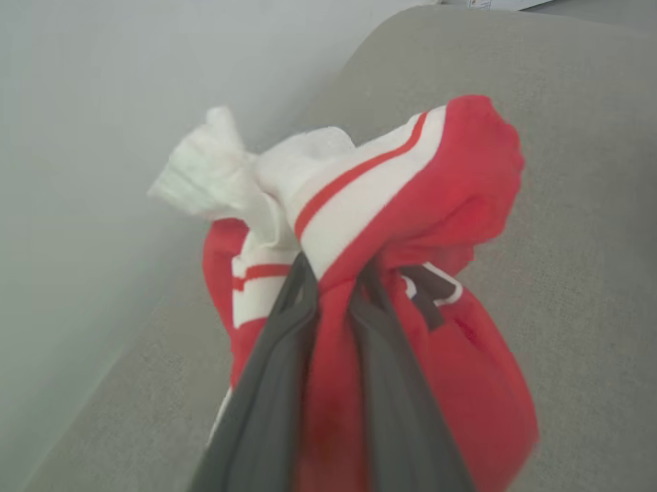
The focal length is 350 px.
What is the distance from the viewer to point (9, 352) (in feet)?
1.342

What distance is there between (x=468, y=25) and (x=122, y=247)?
0.586 metres

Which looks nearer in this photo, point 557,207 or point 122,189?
point 557,207

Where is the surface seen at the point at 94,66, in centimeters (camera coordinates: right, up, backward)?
(-23.4, 17.9, -34.5)

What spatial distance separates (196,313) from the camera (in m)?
0.331

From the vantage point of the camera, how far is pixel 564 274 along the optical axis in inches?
10.95

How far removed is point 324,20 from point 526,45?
0.312 metres

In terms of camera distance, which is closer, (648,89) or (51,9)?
(51,9)

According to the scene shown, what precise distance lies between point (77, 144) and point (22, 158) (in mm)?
50

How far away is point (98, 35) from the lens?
33.5 centimetres

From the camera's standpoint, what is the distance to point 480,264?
0.291 meters

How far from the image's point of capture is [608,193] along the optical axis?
0.312m

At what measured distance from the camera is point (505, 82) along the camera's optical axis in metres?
0.416

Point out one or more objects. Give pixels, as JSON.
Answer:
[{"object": "garment", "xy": [450, 173]}]

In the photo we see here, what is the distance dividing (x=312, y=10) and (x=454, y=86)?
10.38 inches

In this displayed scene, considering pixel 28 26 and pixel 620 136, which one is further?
pixel 620 136

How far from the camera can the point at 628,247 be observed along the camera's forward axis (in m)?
0.283

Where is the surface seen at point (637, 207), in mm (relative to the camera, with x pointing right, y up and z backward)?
(287, 35, -300)
